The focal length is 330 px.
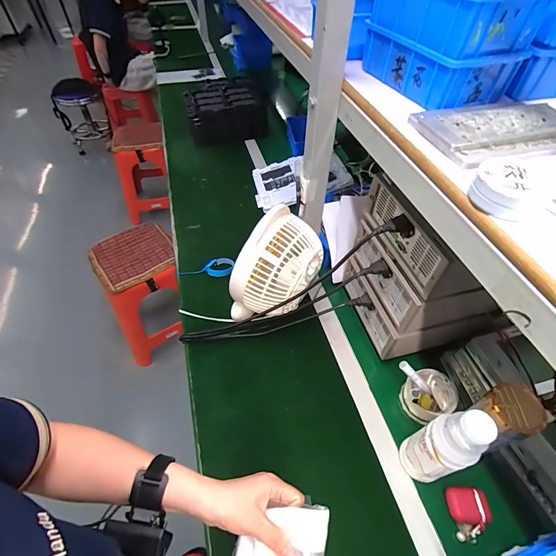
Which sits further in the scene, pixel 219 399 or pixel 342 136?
pixel 342 136

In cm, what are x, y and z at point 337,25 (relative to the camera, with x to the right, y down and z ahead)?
(8.2, -34.8, 44.9)

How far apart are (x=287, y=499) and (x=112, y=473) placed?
201mm

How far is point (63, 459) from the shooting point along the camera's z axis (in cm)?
35.8

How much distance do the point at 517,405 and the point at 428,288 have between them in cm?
18.9

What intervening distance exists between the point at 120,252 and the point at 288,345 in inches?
34.30

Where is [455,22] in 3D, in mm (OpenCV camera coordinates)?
(201, -290, 371)

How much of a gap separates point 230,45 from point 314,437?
75.47 inches

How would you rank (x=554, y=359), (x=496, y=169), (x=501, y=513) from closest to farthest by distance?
(x=554, y=359), (x=496, y=169), (x=501, y=513)

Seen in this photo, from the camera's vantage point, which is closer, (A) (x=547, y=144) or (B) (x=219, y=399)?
(A) (x=547, y=144)

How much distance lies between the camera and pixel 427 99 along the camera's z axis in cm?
44.0

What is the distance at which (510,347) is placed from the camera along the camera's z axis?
602 millimetres

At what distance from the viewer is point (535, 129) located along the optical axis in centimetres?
38.4

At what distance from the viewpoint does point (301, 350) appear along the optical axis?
2.245ft

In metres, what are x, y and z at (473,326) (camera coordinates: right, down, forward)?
(0.381, 0.094, 0.638)

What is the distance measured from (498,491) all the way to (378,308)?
0.383 m

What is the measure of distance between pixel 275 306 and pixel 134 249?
0.862m

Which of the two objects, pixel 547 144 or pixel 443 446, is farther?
pixel 443 446

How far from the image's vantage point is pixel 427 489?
0.553m

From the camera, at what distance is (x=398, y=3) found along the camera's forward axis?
1.444 ft

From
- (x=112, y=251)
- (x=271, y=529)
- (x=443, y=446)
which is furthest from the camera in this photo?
(x=112, y=251)

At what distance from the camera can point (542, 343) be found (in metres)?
0.280

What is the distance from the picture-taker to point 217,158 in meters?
1.124
